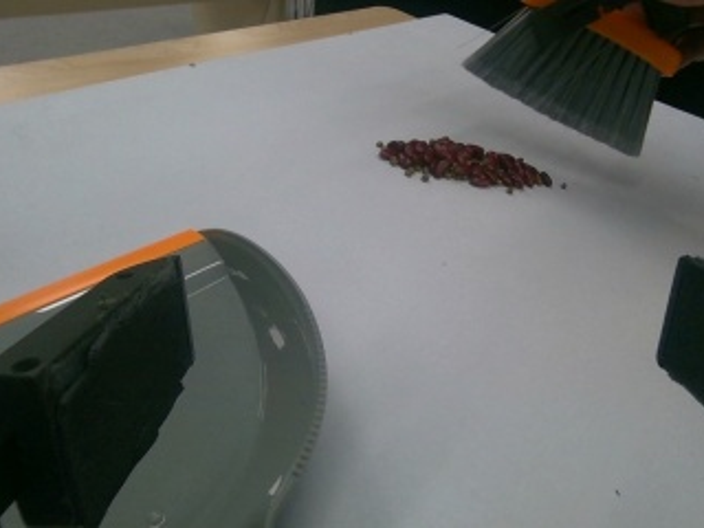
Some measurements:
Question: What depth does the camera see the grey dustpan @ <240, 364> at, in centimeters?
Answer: That's 20.1 centimeters.

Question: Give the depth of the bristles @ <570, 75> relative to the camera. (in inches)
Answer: 12.6 inches or so.

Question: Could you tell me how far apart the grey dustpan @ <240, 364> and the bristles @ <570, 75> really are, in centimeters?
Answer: About 28.7 centimeters apart.

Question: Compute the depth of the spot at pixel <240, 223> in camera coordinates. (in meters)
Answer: 0.268 meters.

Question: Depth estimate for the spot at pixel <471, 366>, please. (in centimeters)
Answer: I'd estimate 21.7 centimeters.

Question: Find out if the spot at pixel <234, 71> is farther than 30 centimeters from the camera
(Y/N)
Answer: Y

